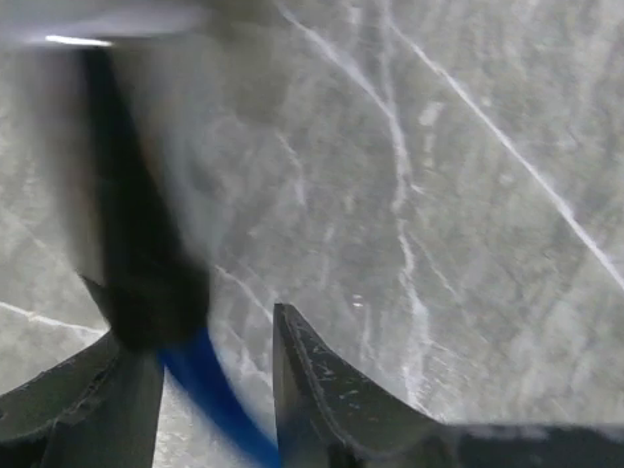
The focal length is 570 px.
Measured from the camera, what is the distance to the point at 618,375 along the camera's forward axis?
0.213 meters

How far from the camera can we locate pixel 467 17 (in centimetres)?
19.3

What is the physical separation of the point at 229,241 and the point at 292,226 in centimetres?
2.2

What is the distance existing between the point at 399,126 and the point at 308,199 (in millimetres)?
39

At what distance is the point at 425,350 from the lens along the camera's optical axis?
0.676 feet

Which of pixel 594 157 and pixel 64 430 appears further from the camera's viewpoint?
pixel 594 157

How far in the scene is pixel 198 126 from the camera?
0.190m

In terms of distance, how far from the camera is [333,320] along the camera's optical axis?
0.202m

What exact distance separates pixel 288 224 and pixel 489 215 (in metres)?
0.068

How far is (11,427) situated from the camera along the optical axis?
6.4cm

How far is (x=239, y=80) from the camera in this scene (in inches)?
7.44

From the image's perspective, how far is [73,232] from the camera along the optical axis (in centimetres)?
19.0

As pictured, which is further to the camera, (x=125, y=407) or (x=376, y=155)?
(x=376, y=155)

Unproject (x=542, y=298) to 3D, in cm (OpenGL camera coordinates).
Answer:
(7.9, -2.3, -20.7)

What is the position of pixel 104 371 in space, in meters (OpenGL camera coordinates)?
(-0.034, -0.023, -0.090)

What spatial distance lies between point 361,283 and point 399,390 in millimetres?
42

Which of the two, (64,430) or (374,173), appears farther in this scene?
(374,173)

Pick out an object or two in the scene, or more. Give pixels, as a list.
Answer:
- blue cable (229,402)
